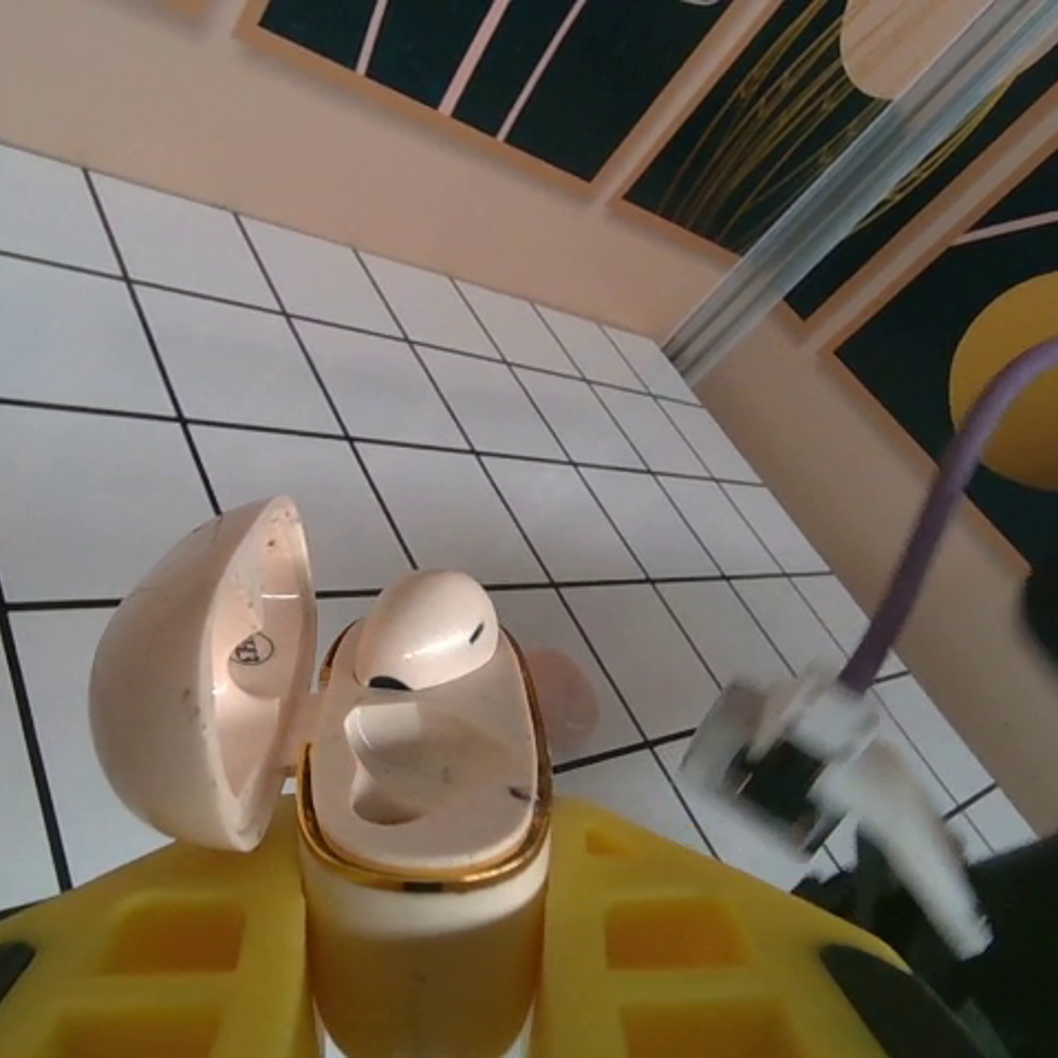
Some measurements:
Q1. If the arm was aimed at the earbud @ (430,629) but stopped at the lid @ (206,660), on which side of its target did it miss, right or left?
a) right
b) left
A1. b

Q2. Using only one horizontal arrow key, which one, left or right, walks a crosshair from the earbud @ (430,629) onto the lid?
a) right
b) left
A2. b

